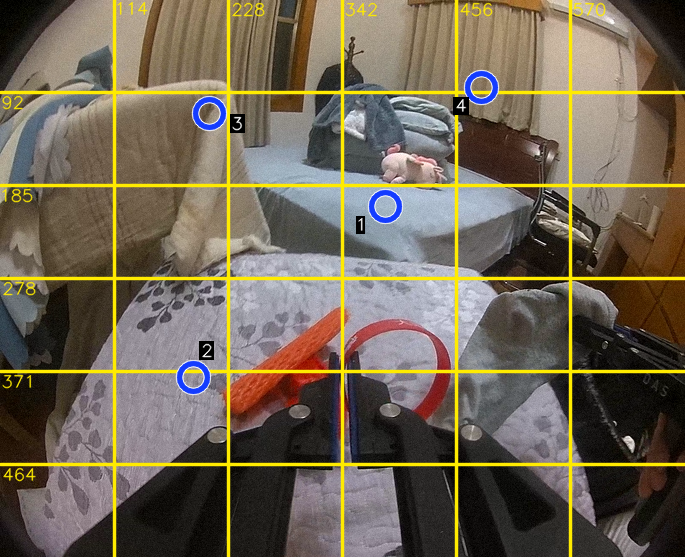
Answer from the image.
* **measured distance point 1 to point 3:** 0.587 m
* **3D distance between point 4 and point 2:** 2.796 m
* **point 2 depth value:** 0.224 m
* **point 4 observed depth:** 1.605 m
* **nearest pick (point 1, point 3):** point 3
